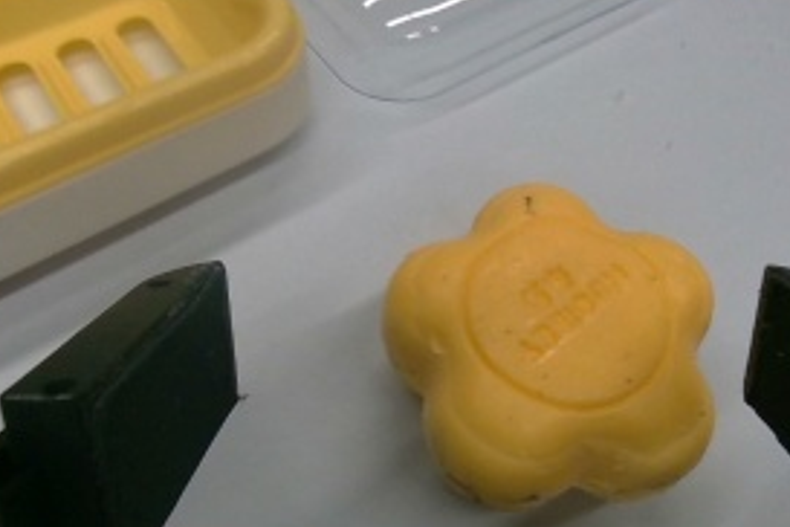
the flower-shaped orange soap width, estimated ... 57 mm
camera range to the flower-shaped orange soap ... 108 mm
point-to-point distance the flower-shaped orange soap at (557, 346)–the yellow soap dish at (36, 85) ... 158 mm
